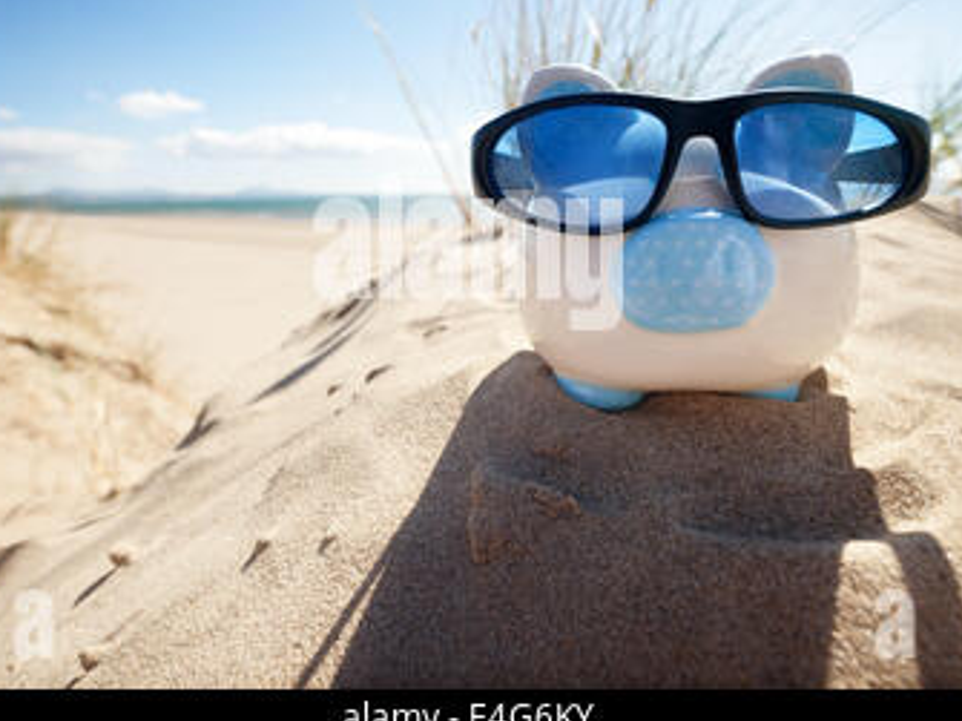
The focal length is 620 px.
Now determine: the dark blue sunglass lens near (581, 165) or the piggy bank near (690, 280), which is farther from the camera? The dark blue sunglass lens
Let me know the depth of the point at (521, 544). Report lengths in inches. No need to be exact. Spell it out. Six inches
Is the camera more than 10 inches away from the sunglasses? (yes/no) No
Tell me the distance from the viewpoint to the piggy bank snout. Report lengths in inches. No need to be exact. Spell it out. Seven inches
